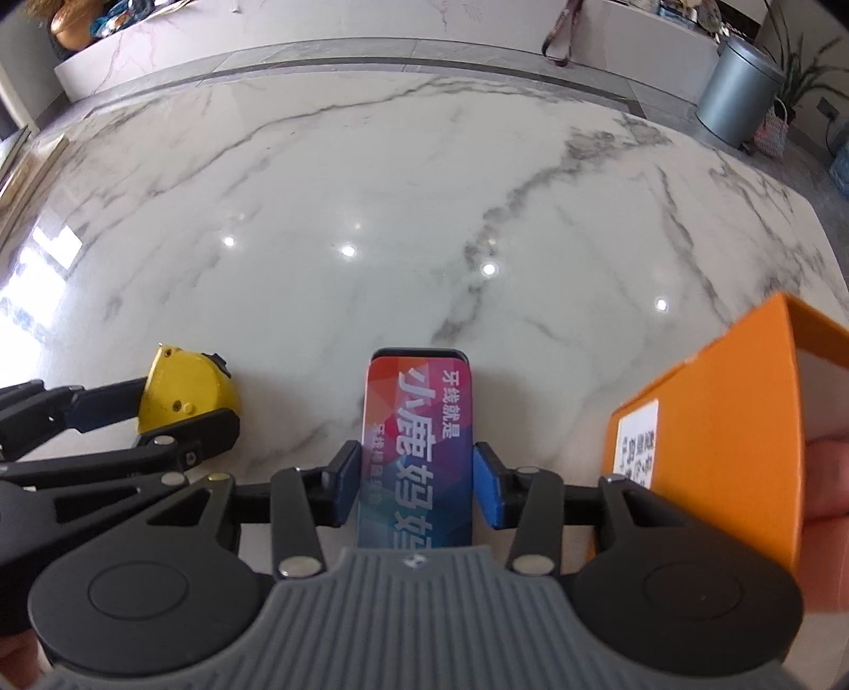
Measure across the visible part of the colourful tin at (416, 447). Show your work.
Physical span ≈ 3.8 cm
Opposite edges: (361, 447), (474, 449)
Span in pixels = √((474 - 361)² + (449 - 447)²) = 113 px
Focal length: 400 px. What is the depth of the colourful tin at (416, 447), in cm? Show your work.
Distance from the camera = focal length × physical span / span in pixels = 400 × 3.8 / 113 = 13.5 cm
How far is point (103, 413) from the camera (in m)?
0.136
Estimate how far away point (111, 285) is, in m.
0.210
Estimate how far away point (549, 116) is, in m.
0.273
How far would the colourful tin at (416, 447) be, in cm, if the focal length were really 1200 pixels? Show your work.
Distance from the camera = focal length × physical span / span in pixels = 1200 × 3.8 / 113 = 40.4 cm
